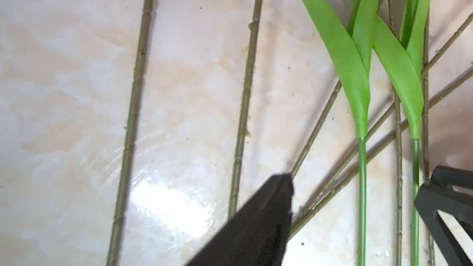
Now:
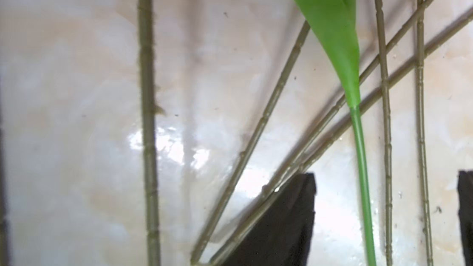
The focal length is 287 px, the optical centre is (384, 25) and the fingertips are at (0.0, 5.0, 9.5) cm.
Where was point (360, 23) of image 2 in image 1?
[379, 77]
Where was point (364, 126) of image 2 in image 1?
[379, 163]
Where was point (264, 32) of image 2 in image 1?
[313, 82]
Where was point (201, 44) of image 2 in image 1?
[270, 90]
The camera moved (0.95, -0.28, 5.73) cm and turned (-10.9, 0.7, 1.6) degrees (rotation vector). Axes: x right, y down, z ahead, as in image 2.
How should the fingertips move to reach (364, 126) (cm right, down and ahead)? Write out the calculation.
Same point in image 1: (379, 163)
Lens distortion: small, but non-square pixels can throw off triangulation
Depth ≈ 16.9 cm
Right of the camera ≈ -1.2 cm
Down from the camera ≈ 5.6 cm
Offset = (right, down, depth) - fingertips = (-1.2, 5.6, 16.9) - (0.0, 5.0, 9.5) = (-1.2, 0.6, 7.4) cm
Would the fingertips close on that exact spot? no
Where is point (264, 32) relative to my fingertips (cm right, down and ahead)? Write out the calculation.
Same point in image 1: (313, 82)
Lens distortion: small
Corrected for the turn = (313, 82) rotated by (10.9, -0.7, -1.6) degrees = (312, 29)
Parallax in x = 312 - 264 = 48 px
Pixels from centre = 312 - 384 = -72 px
Depth = (focal length * move right - pixels from centre * move ahead) / parallax = (287 * 0.95 - (-72) * 5.73) / 48 = (272.65 - (-412.56)) / 48 = 685.21 / 48 = 14.3 cm
Right of the camera = (x - centre x) * depth / focal length = (264 - 384) * 14.3 / 287 = -6.0 cm
Down from the camera = (y - centre y) * depth / focal length = (32 - 25) * 14.3 / 287 = 0.3 cm
Offset = (right, down, depth) - fingertips = (-6.0, 0.3, 14.3) - (0.0, 5.0, 9.5) = (-6.0, -4.7, 4.8) cm
Would the fingertips close on that exact spot? no
